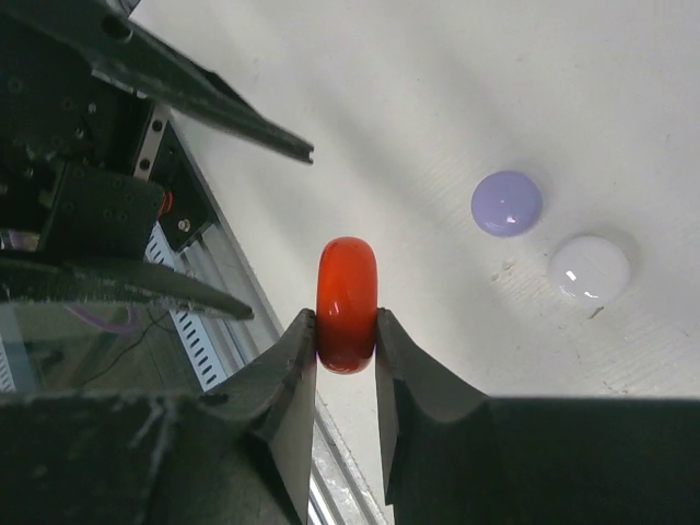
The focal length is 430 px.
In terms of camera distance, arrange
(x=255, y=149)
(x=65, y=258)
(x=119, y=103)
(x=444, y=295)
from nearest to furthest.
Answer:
(x=65, y=258) → (x=119, y=103) → (x=444, y=295) → (x=255, y=149)

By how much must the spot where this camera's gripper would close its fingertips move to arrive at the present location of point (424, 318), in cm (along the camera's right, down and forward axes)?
(6.2, 2.6, 20.1)

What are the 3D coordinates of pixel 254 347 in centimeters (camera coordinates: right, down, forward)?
(-9.8, 8.2, 42.8)

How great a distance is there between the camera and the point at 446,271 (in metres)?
0.345

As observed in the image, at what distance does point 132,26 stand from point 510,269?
278 mm

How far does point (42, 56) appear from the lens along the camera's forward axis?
15.5 cm

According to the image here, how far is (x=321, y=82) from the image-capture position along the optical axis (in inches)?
16.20

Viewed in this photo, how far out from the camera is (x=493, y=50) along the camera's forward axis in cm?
33.9

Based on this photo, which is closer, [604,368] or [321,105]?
[604,368]

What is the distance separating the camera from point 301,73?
42.2cm

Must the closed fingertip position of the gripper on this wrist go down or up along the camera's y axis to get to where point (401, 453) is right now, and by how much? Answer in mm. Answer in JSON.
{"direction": "down", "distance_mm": 17}

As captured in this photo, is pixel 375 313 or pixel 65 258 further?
pixel 65 258

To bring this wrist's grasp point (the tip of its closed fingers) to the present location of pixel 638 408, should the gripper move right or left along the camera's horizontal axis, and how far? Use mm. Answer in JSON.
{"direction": "right", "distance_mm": 24}

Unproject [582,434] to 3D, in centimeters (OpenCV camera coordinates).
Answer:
(1.8, 1.3, 3.2)

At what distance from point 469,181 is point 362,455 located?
24.9 centimetres

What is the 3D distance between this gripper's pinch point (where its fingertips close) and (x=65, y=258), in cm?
11.5

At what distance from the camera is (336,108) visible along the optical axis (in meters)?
0.402

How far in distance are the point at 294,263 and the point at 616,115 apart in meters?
0.287

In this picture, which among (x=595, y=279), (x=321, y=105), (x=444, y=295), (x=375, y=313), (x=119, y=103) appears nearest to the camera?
(x=375, y=313)

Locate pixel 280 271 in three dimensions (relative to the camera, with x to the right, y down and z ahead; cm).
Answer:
(-7.0, 0.6, 41.8)

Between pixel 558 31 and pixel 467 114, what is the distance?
87mm

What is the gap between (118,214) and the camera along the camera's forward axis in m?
0.199

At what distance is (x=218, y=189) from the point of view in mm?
462

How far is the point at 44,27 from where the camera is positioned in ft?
0.453

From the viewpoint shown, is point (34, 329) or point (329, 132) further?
point (34, 329)

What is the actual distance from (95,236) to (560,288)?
0.282 metres

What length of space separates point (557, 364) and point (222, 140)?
1.282ft
